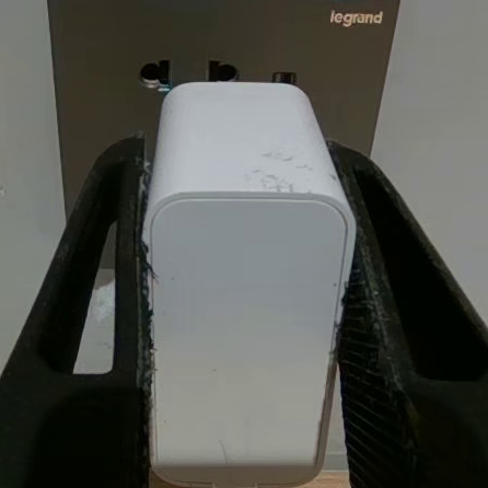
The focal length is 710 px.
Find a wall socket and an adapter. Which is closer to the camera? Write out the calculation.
Wall socket: at (222, 35), depth ≈ 16.6 cm
Adapter: at (243, 304), depth ≈ 9.1 cm
Depths: 9.1 < 16.6
Answer: adapter
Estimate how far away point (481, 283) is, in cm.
21.2
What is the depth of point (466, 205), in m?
0.199
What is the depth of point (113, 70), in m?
0.170
